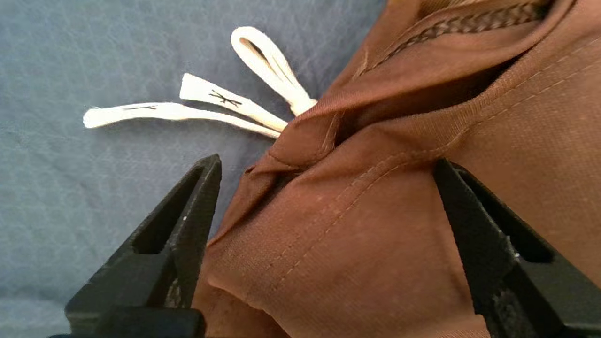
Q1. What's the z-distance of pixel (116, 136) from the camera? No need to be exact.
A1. 0.13 m.

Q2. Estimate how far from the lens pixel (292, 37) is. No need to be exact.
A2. 0.15 m from the camera.

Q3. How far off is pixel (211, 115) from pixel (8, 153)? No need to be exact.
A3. About 0.08 m.

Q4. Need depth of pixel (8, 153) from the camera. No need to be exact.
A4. It's about 0.12 m away.

